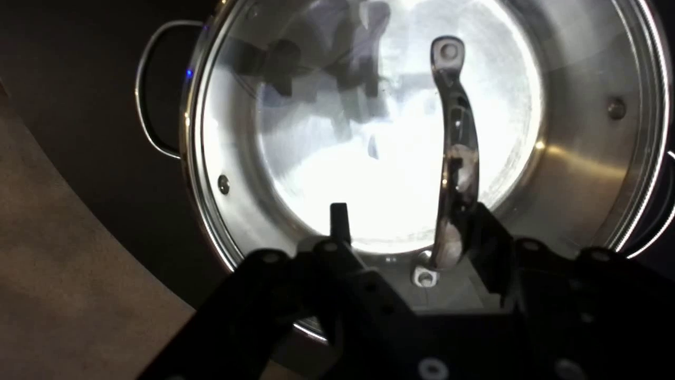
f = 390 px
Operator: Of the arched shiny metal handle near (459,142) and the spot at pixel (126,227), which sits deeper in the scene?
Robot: Probably the spot at pixel (126,227).
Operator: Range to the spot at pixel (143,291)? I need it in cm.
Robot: About 124.4 cm.
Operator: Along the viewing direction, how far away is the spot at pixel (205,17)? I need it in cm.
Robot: About 28.3 cm from the camera.
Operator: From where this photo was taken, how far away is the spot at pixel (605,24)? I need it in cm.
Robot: It's about 20.6 cm away.
